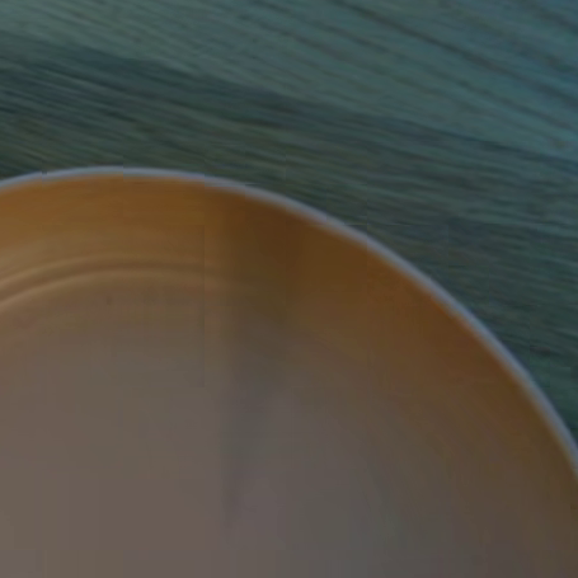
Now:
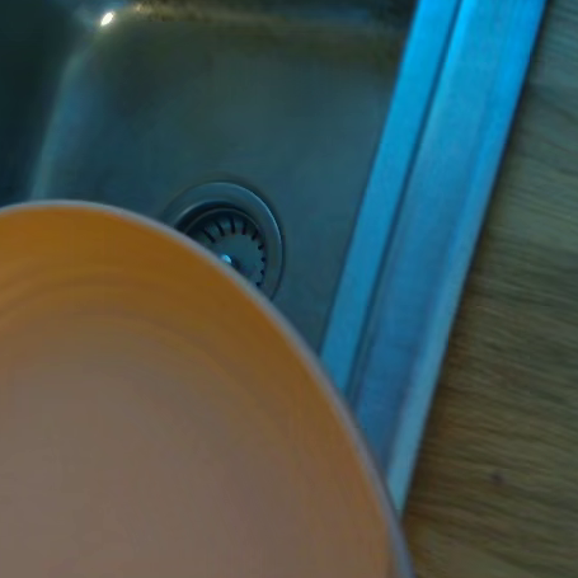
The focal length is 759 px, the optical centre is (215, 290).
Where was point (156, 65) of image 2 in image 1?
out of view
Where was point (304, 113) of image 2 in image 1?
out of view
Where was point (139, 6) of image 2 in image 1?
out of view
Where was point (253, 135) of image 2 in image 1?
out of view
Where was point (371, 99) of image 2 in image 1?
out of view
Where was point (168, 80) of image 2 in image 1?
out of view
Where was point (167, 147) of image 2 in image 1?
out of view
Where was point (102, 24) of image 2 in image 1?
out of view
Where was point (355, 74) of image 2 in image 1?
out of view
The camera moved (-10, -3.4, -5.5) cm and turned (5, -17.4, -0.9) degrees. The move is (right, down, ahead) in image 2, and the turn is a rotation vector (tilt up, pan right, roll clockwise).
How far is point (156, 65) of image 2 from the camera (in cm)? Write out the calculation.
In image 1: out of view, so can't triangulate
Depth by eye ≈ 57.6 cm
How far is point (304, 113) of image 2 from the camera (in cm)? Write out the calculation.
In image 1: out of view, so can't triangulate
Depth by eye ≈ 50.8 cm
